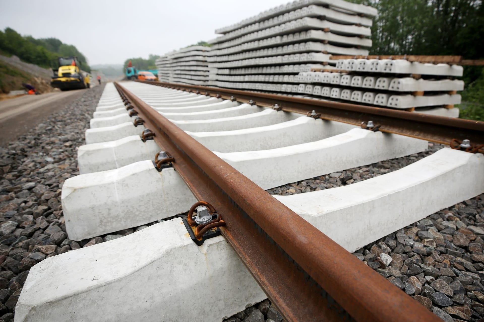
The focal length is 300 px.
Measured across, the rusty metal clip at 203,222 comes to 130 mm.
